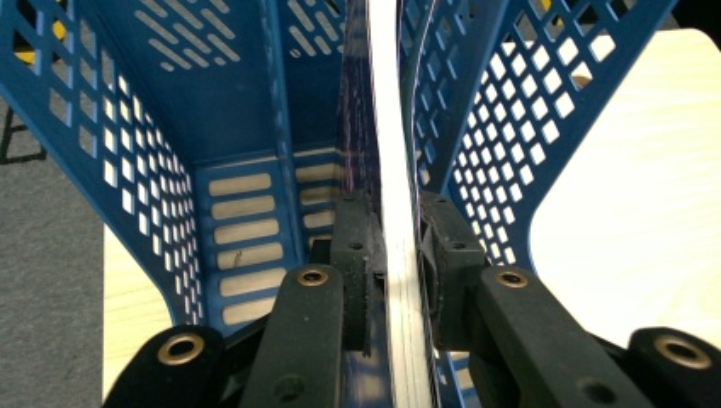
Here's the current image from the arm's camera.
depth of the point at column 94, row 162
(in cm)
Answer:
Roughly 15.8 cm.
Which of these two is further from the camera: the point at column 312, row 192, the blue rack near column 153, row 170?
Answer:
That would be the point at column 312, row 192.
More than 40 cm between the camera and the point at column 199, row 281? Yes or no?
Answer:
no
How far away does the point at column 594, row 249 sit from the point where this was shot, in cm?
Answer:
Its depth is about 38.4 cm.
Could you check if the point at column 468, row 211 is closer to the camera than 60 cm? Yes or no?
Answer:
yes
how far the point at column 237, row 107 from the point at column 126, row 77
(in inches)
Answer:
It's about 3.5 in.
